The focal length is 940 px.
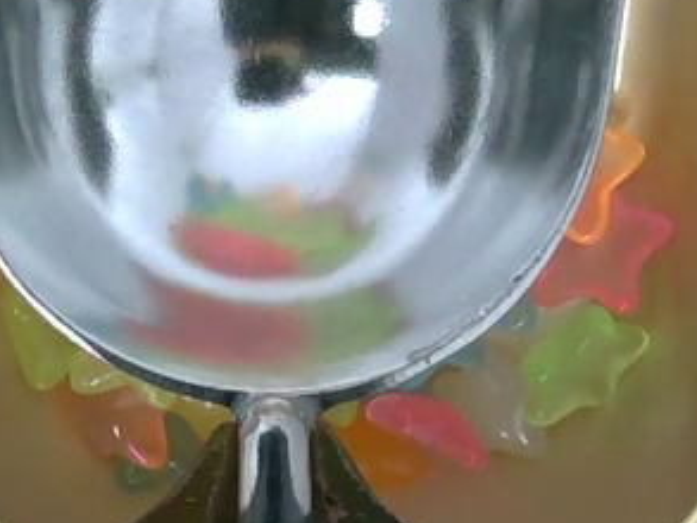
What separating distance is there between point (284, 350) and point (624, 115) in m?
0.055

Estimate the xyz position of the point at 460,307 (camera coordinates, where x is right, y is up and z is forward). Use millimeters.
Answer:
(12, -5, 105)

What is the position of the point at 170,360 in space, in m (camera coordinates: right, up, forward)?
(-0.021, -0.011, 0.107)

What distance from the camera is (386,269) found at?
0.105 metres

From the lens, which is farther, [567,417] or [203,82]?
[567,417]

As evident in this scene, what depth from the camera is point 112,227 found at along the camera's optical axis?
103mm

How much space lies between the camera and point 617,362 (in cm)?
13.7

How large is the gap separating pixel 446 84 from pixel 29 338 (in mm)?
72

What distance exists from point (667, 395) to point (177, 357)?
6.7 cm

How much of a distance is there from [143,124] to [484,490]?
0.261ft

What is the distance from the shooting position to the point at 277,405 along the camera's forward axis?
0.110 m

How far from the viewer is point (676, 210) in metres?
0.120

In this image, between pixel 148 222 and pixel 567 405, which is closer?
pixel 148 222

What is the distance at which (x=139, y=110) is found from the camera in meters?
0.099

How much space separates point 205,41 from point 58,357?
60 mm

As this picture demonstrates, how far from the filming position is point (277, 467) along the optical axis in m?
0.107

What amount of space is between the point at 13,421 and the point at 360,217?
0.062m

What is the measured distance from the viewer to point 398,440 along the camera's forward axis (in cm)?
14.8

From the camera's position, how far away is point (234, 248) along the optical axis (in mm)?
104

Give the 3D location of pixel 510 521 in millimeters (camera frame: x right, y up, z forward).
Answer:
(24, -40, 141)

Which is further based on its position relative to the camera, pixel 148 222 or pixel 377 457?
pixel 377 457
